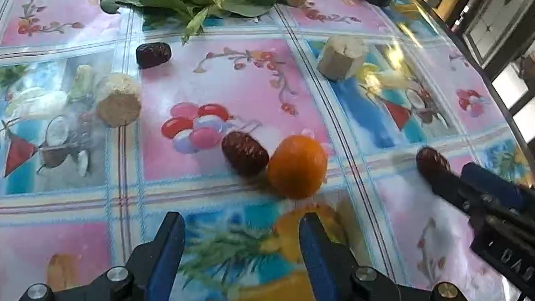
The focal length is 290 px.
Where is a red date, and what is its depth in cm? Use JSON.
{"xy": [244, 154], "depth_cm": 15.7}
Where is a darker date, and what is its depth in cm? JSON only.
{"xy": [152, 54], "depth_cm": 18.9}
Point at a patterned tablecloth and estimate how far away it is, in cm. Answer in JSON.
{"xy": [68, 15], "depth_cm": 21.6}
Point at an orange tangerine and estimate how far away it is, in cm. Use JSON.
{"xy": [296, 167], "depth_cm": 14.0}
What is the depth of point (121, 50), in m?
0.207
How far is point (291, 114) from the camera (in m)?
0.194
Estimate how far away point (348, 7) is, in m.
0.295
